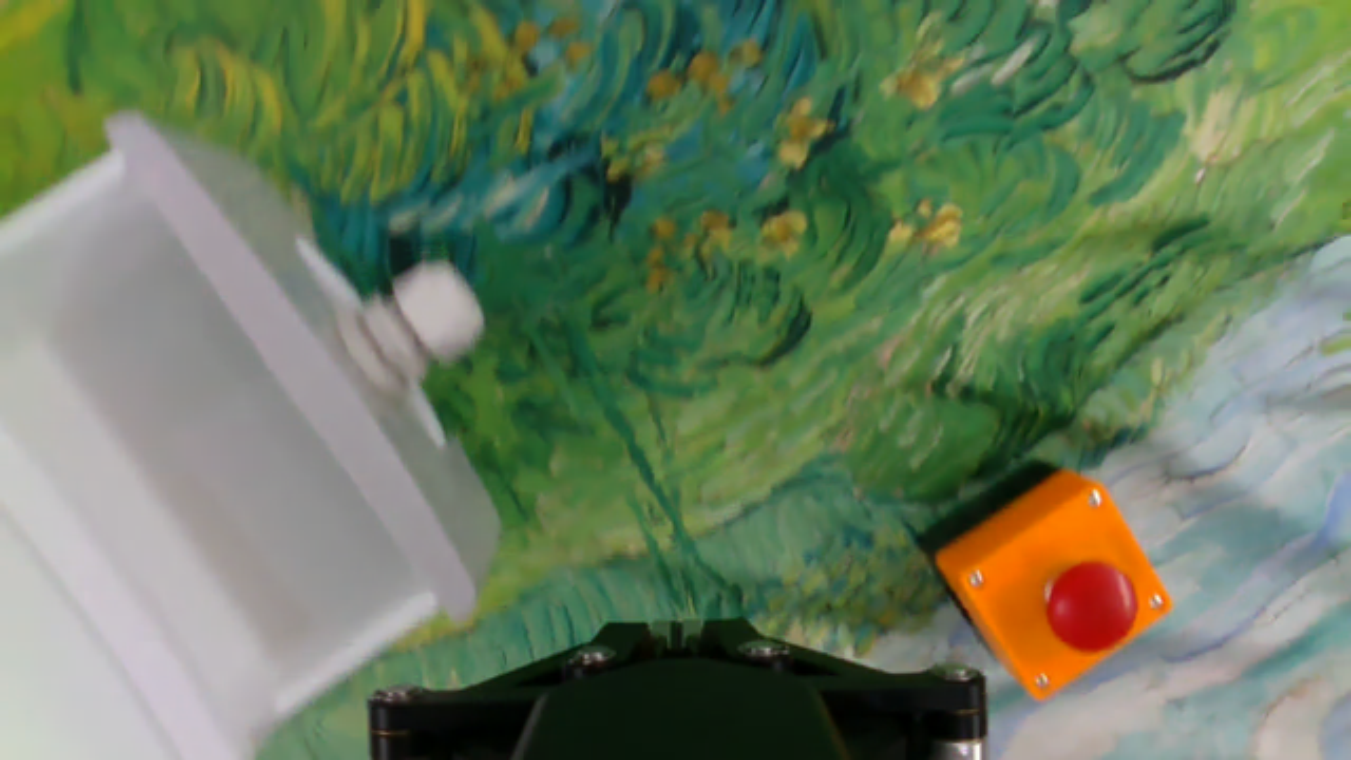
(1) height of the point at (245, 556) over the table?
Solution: 4.2 inches.
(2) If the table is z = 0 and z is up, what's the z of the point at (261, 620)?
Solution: 4.3 inches.
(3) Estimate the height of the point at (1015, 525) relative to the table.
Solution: 1.9 inches.
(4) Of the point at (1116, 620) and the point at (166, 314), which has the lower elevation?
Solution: The point at (1116, 620).
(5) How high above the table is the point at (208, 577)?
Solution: 4.3 inches.
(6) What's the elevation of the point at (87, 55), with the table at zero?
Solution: 0.0 inches.
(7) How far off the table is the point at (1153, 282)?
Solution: 0.0 inches.
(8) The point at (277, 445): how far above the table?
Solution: 4.2 inches.
